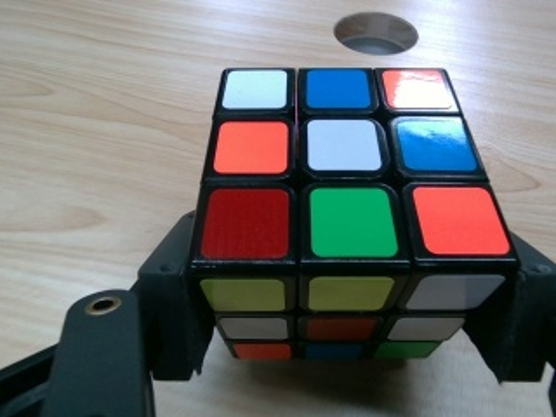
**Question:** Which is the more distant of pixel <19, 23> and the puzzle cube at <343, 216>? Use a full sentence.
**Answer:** Of pixel <19, 23> and the puzzle cube at <343, 216>, the camera is farther from pixel <19, 23>.

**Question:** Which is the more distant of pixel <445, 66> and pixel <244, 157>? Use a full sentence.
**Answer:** Of pixel <445, 66> and pixel <244, 157>, the camera is farther from pixel <445, 66>.

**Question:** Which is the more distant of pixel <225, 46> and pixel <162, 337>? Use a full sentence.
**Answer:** Of pixel <225, 46> and pixel <162, 337>, the camera is farther from pixel <225, 46>.

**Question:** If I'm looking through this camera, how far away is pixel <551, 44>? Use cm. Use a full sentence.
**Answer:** Measured from the camera, pixel <551, 44> is 20.9 centimetres away.

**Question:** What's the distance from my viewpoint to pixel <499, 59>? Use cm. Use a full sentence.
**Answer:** The range from the camera to pixel <499, 59> is 20.2 centimetres.

